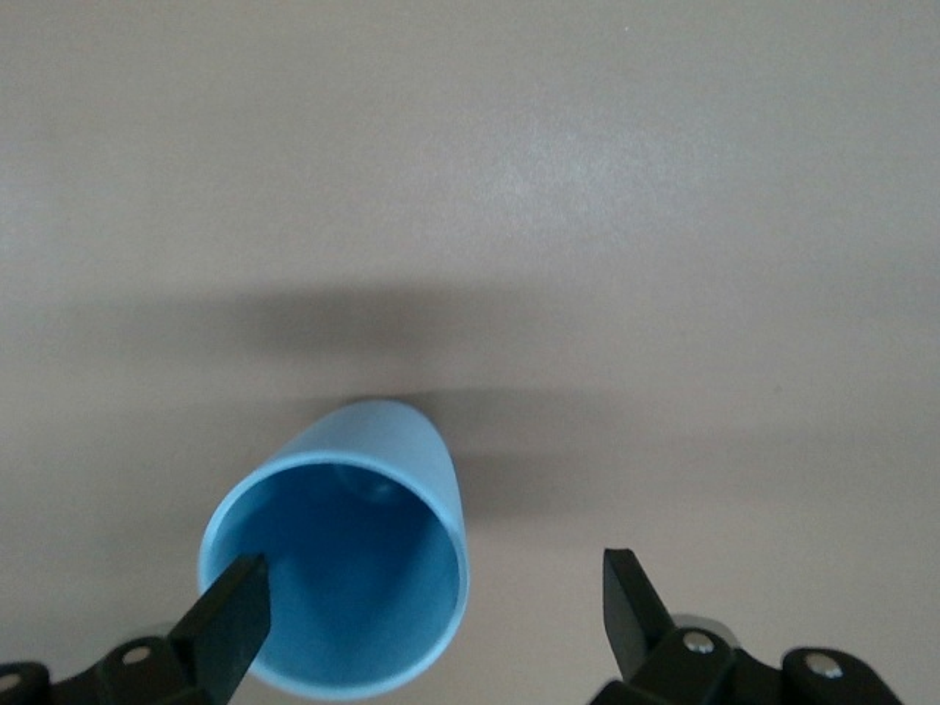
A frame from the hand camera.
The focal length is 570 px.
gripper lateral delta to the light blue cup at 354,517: left 4.0 centimetres
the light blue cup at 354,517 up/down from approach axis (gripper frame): down 2.0 centimetres
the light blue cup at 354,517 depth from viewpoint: 24.6 centimetres
